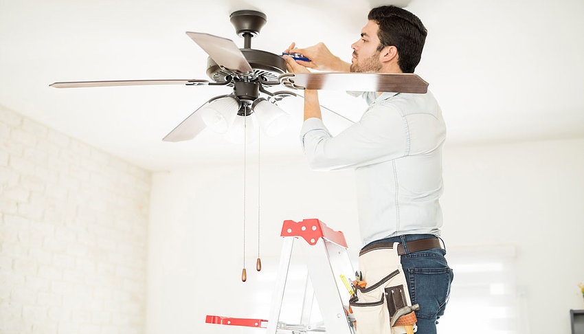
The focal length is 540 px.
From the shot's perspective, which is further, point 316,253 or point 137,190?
point 137,190

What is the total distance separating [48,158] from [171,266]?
4.60 feet

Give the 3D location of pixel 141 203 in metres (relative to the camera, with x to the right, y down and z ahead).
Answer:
(-1.30, 0.31, 4.70)

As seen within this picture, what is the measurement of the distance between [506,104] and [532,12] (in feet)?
3.38

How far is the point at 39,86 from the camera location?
3090mm

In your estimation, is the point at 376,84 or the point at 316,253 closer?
the point at 376,84

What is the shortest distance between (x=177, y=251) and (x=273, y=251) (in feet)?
2.84

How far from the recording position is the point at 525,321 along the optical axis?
145 inches

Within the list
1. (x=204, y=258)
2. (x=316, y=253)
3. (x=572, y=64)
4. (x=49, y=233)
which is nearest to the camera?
(x=316, y=253)

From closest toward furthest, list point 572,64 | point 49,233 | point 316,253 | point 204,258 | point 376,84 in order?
point 376,84, point 316,253, point 572,64, point 49,233, point 204,258

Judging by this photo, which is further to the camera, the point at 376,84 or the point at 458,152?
the point at 458,152

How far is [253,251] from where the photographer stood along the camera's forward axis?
439cm

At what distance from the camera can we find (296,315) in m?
4.11

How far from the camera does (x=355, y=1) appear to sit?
2.29 m

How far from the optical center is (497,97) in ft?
10.6

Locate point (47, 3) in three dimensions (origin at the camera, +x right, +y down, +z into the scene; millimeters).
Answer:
(-1035, -694, 2309)

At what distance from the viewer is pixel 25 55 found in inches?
108

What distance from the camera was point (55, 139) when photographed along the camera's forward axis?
3781 millimetres

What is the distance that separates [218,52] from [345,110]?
1784 millimetres

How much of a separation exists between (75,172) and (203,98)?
4.34 feet

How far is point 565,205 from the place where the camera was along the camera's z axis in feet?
12.6

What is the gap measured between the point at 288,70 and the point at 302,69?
105mm

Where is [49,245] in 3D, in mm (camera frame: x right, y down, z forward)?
(-1630, 528, 3658)
